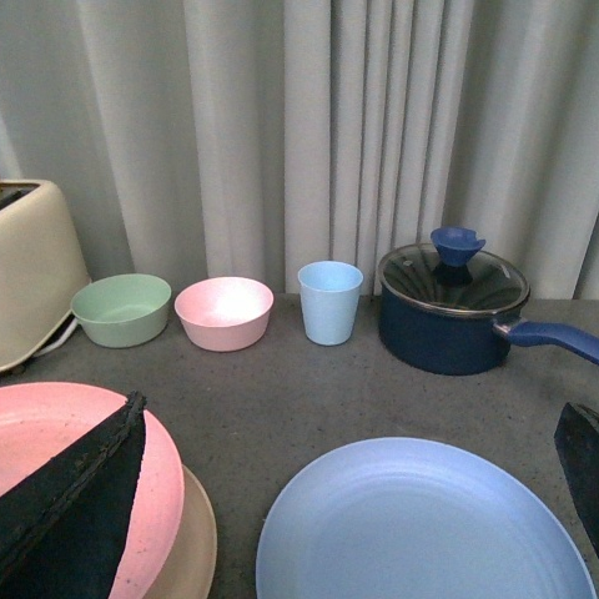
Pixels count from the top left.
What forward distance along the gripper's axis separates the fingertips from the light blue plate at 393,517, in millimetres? 179 millimetres
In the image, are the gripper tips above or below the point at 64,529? above
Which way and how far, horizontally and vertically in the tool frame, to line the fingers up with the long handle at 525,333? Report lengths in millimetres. right: 211 millimetres, down: 203 millimetres
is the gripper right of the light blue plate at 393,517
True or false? false
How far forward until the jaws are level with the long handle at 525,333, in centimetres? 34.1 centimetres
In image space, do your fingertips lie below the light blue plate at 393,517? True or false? false
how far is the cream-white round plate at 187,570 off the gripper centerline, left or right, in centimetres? left: 8.9 centimetres
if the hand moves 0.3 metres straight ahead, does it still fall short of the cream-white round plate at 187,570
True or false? false
